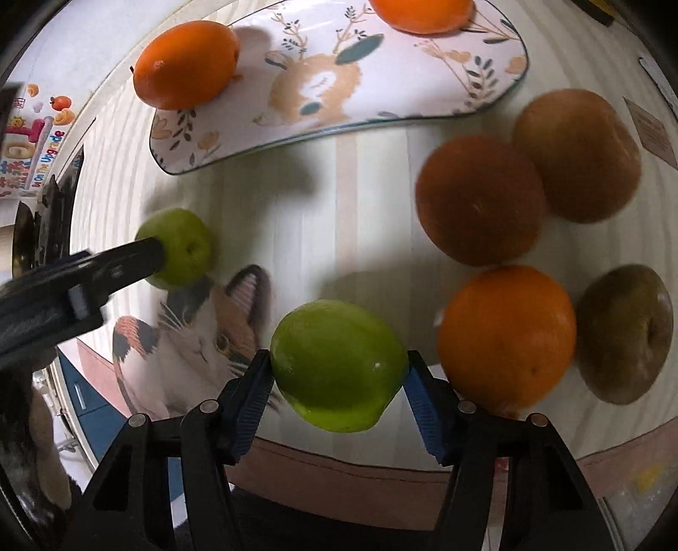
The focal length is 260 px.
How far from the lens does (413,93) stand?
0.108m

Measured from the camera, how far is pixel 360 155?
12.9 centimetres

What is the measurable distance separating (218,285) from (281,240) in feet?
0.189

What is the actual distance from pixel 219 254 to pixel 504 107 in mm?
203

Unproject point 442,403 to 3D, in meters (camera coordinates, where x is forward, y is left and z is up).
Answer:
(0.073, -0.033, -0.037)

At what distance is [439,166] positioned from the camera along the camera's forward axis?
7.9cm

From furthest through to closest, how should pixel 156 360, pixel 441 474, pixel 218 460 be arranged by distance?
pixel 156 360 → pixel 441 474 → pixel 218 460

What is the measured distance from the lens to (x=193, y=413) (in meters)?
0.065

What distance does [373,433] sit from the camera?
139 millimetres

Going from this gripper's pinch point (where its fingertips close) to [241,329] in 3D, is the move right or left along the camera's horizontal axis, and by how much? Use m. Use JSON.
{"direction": "left", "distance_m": 0.063}

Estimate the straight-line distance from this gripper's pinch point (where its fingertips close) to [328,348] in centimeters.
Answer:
4.4

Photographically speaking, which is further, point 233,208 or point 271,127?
point 233,208

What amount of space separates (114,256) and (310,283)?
10.3 centimetres

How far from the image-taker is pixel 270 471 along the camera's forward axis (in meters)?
0.168

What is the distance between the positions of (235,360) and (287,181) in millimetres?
121

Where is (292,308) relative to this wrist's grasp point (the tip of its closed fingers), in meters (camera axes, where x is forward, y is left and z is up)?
(0.019, 0.027, 0.025)

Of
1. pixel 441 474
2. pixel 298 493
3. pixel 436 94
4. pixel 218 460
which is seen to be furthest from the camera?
pixel 298 493

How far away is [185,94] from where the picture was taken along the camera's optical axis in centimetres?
11.8

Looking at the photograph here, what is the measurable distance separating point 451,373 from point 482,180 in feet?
0.229

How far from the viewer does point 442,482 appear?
4.97 inches

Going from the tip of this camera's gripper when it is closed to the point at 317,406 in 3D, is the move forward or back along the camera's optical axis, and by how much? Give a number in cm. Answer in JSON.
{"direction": "back", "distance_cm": 3.9}

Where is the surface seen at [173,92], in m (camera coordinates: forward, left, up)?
(0.109, 0.107, 0.128)

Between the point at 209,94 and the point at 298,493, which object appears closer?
the point at 209,94

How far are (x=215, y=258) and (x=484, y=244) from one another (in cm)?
15.8

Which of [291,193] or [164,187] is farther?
[164,187]

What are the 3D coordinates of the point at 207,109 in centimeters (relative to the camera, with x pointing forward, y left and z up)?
(15.2, 10.2, 14.0)

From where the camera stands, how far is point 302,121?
0.414ft
